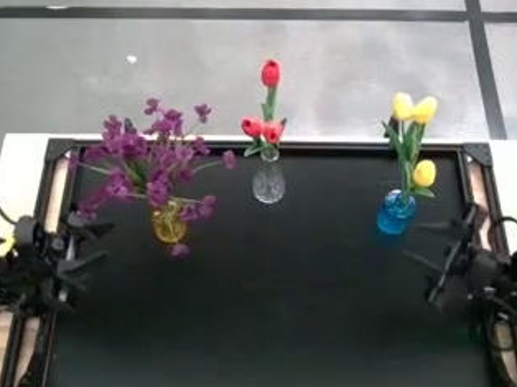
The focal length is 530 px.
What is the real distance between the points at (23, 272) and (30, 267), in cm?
2.9
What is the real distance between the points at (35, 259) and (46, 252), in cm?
2.4
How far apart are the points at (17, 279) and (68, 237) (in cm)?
9.9
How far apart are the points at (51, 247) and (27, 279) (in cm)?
6.8
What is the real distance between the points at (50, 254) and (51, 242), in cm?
2.1
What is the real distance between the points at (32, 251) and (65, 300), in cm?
8.6
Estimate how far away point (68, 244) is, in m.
0.829
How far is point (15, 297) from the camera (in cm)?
90.2
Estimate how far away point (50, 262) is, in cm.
78.6
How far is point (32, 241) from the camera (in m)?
0.749
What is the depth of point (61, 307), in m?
0.757
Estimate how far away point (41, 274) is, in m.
0.805
